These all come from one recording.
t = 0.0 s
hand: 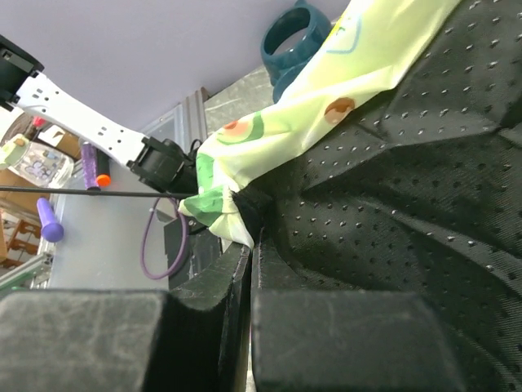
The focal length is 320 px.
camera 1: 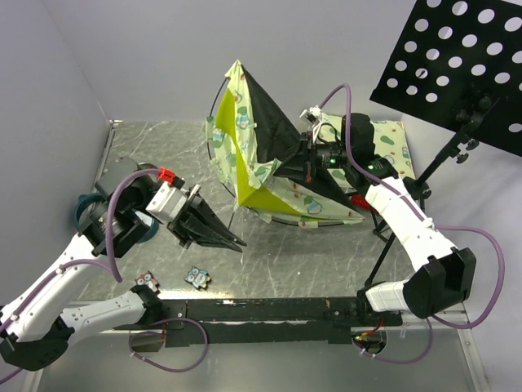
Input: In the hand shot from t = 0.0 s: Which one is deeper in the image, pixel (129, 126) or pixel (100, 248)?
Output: pixel (129, 126)
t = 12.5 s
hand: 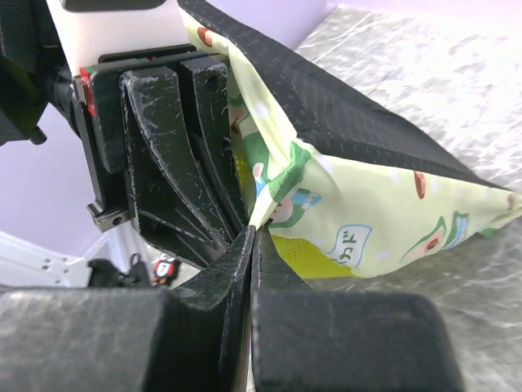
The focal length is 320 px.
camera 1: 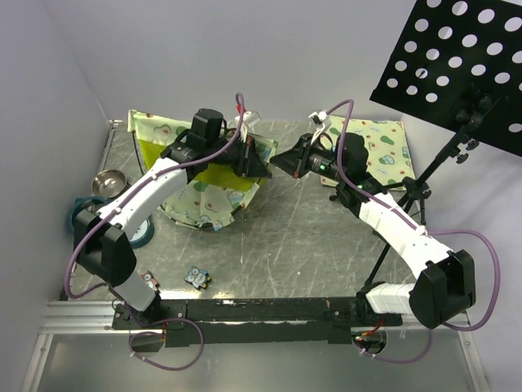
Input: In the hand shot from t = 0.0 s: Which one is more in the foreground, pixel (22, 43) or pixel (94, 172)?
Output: pixel (22, 43)
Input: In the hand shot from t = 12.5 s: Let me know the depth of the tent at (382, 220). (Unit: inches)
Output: approximately 8 inches
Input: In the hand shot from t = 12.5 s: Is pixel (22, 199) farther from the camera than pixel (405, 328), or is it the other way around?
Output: pixel (22, 199)
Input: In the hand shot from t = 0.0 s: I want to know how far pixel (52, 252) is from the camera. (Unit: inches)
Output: approximately 32 inches
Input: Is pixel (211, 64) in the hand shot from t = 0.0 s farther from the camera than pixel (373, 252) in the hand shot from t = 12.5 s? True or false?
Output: true
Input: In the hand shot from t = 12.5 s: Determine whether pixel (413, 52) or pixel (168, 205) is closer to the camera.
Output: pixel (168, 205)
